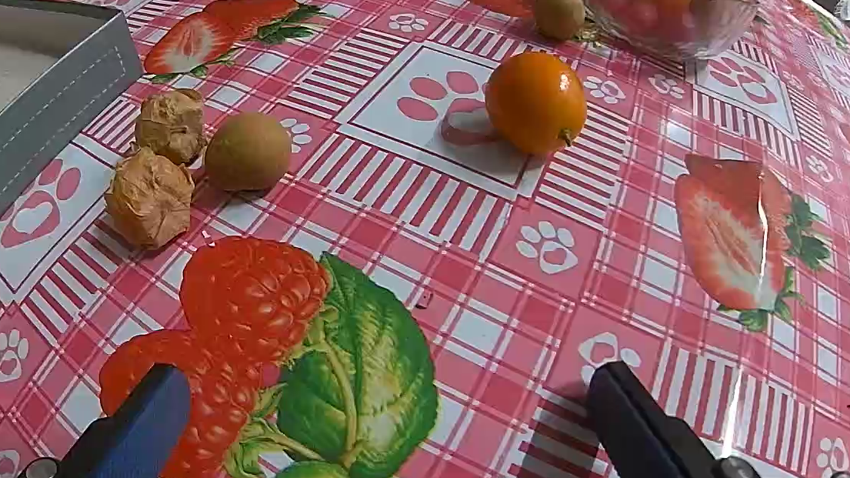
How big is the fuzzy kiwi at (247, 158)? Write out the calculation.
True span ≈ 2.6 cm
Edge pixels: (241, 195), (255, 111)
Apparent span = √((255 - 241)² + (195 - 111)²) = 85 px
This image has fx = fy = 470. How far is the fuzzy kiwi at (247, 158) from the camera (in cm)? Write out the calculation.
Distance from the camera = focal length × true span / apparent span = 470 × 2.6 / 85 = 14.4 cm
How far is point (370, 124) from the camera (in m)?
0.17
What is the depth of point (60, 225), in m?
0.14
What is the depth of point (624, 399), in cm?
8.8
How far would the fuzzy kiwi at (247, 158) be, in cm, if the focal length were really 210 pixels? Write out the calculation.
Distance from the camera = focal length × true span / apparent span = 210 × 2.6 / 85 = 6.4 cm
